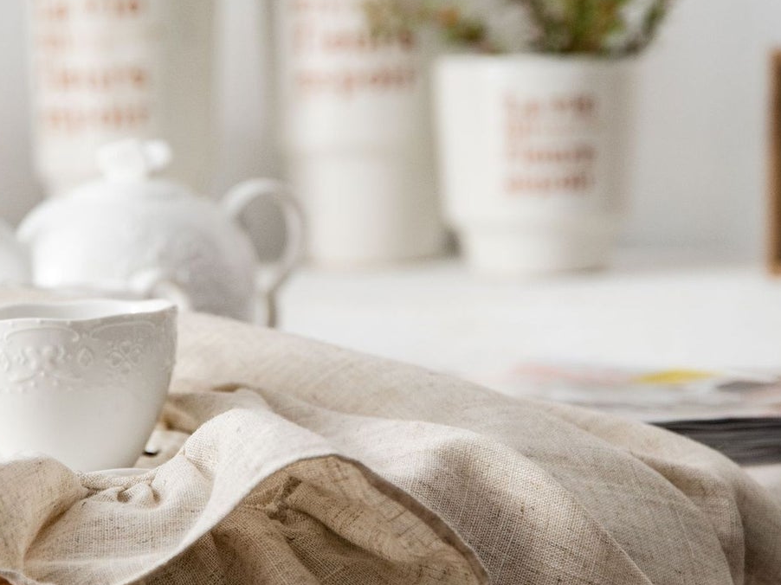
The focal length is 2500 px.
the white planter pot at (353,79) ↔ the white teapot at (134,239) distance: 73 centimeters
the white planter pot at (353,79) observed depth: 201 centimeters
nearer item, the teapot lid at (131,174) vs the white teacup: the white teacup
